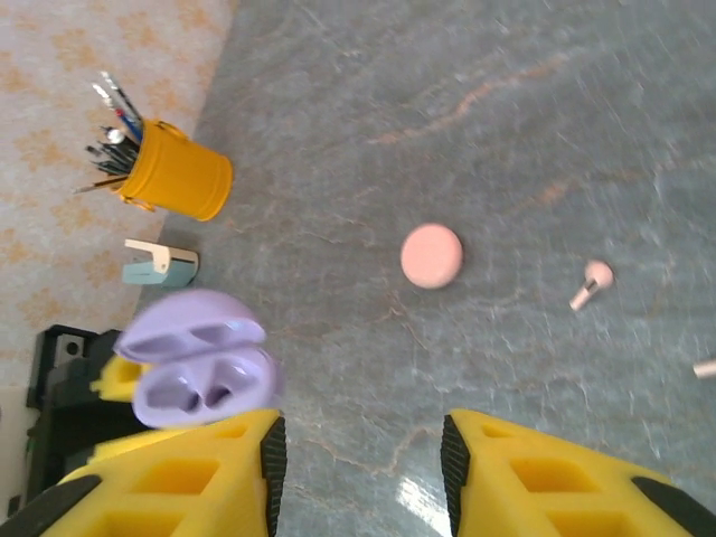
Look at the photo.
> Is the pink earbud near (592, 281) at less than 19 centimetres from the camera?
No
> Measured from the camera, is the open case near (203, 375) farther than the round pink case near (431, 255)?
No
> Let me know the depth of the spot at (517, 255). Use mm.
About 308 millimetres
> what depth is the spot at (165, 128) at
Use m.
About 0.501 metres
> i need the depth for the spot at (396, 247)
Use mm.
About 375 millimetres
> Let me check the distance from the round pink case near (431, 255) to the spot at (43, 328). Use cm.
About 60.8 centimetres
